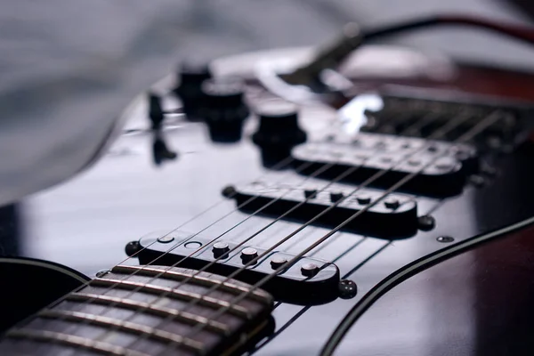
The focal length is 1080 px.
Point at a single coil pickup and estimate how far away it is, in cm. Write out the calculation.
Location: (228, 262)
Opposite edges: (132, 242), (338, 287)
Apparent size = √((338 − 132)² + (287 − 242)²) = 211 px
Actual size ≈ 6.5 cm
Depth = focal length × actual size ÷ apparent size = 1080 × 6.5 ÷ 211 = 33.3 cm
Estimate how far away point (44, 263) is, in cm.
35.2
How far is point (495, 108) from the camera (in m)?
0.474
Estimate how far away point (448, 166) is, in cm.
40.1
